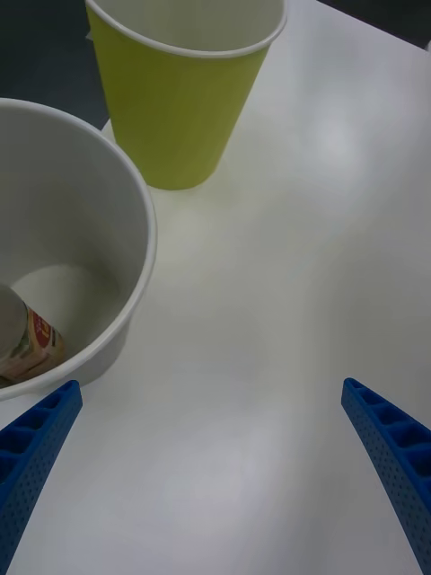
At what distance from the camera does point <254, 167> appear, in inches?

22.4

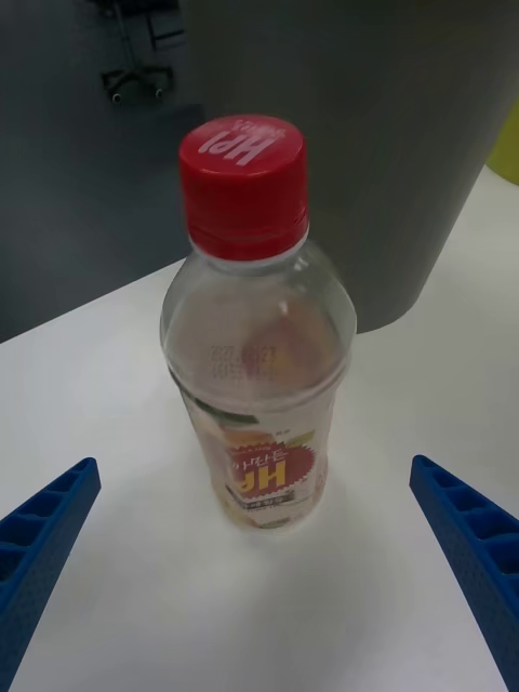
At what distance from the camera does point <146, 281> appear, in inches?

15.2

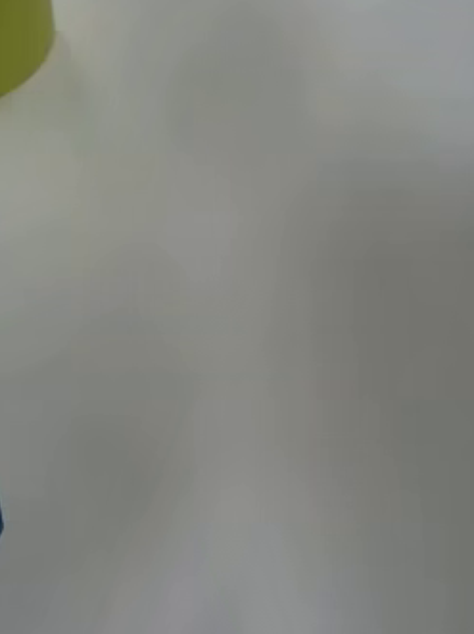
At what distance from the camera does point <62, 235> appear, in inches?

18.5

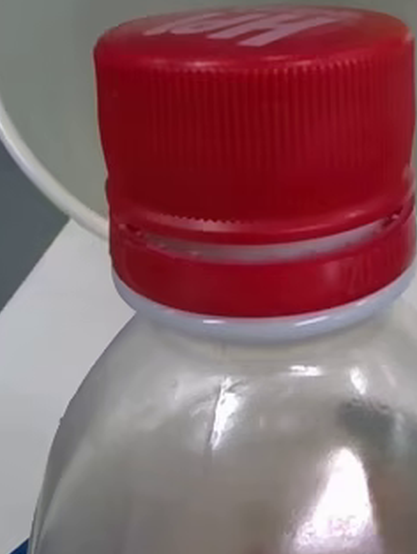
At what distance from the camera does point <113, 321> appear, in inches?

18.3

